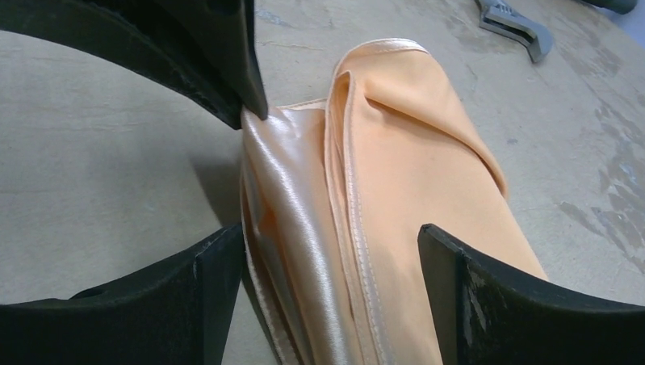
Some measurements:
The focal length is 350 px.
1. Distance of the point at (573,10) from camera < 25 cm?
no
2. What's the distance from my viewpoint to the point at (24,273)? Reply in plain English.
It's about 12.1 cm away.
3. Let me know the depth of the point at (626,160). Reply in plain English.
I'd estimate 24.5 cm.
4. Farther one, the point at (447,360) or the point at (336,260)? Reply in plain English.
The point at (336,260).
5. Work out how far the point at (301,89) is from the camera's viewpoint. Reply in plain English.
I'd say 20.1 cm.
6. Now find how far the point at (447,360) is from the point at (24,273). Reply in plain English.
That's roughly 14.4 cm.
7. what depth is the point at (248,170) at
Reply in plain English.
Looks like 14.0 cm.
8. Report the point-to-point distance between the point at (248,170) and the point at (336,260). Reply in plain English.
roughly 4.9 cm
